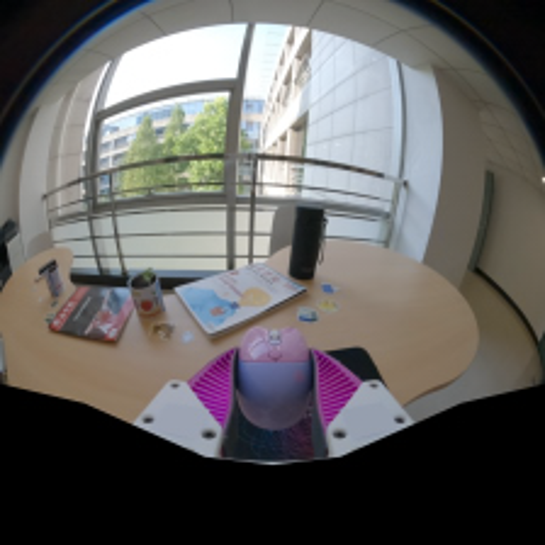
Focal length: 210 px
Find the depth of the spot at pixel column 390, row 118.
It's roughly 1509 mm from the lens.
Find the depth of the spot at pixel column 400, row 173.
It's roughly 1593 mm from the lens.
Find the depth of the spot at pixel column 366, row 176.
It's roughly 1667 mm from the lens.
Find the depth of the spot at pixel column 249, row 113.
It's roughly 1380 mm from the lens.
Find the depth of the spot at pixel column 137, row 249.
It's roughly 1687 mm from the lens.
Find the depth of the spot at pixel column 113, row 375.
It's roughly 259 mm from the lens.
